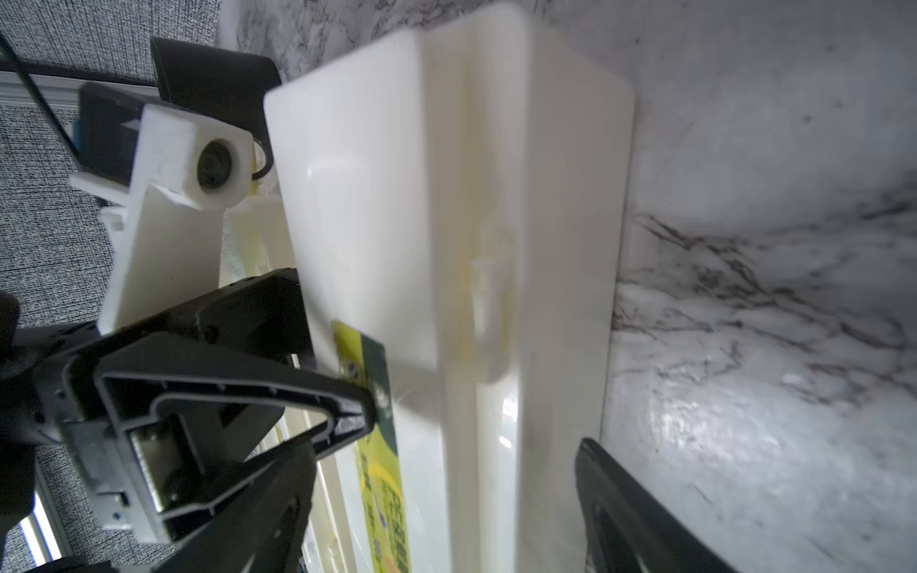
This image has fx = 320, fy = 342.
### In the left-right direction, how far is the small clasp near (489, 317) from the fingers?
right by 0.010 metres

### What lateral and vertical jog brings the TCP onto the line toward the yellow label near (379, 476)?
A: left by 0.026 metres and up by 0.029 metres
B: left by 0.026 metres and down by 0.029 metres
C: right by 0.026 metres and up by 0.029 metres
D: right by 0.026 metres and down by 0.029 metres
B

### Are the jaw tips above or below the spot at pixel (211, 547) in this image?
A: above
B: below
A

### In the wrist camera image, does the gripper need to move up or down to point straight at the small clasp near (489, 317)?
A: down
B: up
B

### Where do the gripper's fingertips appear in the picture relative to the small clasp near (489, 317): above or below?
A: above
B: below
B

